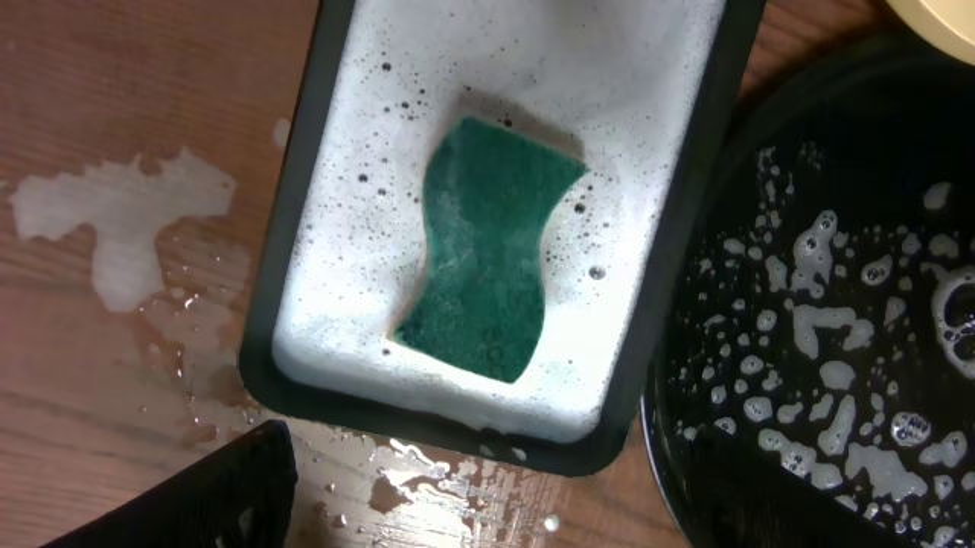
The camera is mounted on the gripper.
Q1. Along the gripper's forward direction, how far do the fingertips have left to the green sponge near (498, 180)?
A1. 16 cm

